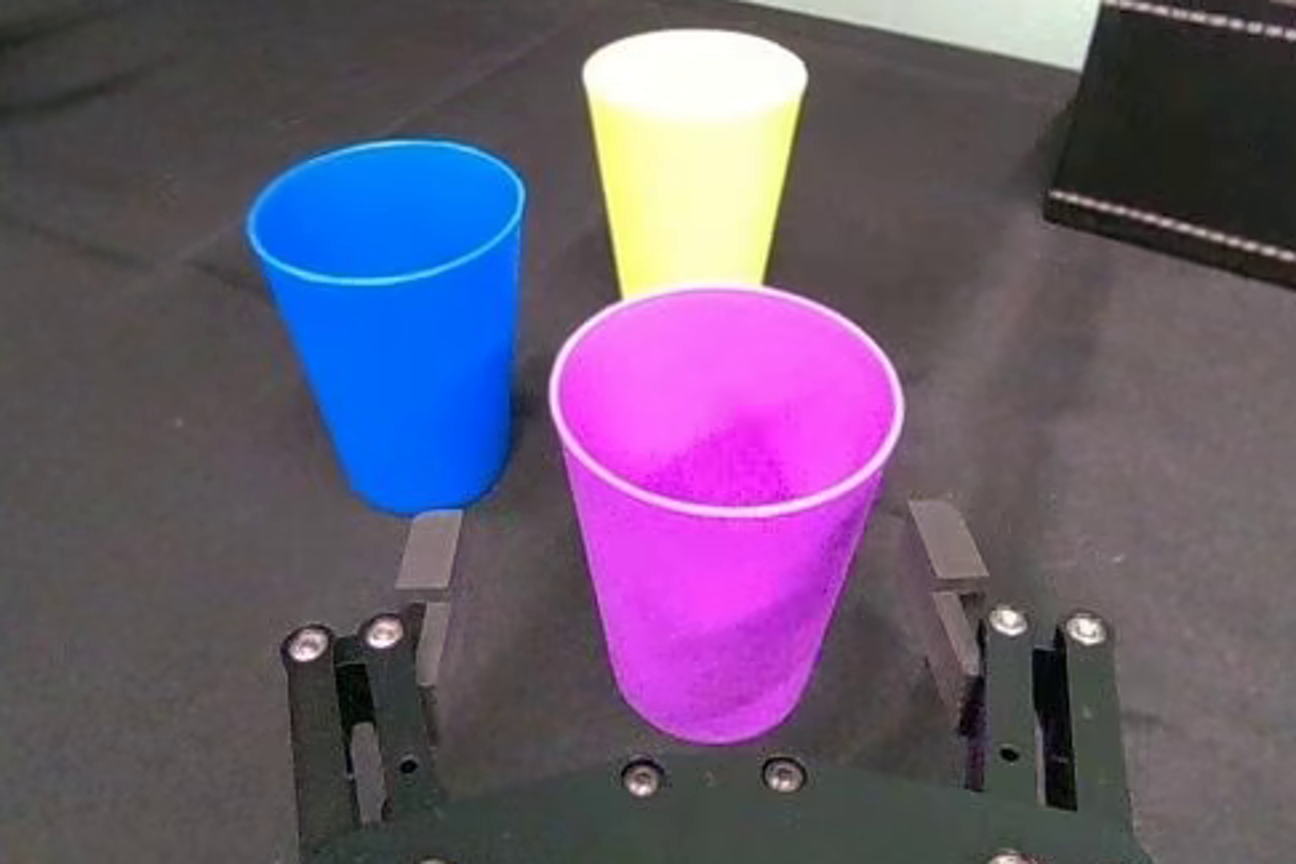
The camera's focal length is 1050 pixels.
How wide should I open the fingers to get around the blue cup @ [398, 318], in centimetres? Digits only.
5.2
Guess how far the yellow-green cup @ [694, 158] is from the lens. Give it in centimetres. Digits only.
28.4
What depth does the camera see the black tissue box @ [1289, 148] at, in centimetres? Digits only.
32.9
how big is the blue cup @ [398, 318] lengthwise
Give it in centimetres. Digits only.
9.4
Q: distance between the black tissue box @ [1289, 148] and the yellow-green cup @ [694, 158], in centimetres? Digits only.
19.7
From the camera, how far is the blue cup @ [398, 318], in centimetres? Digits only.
22.3
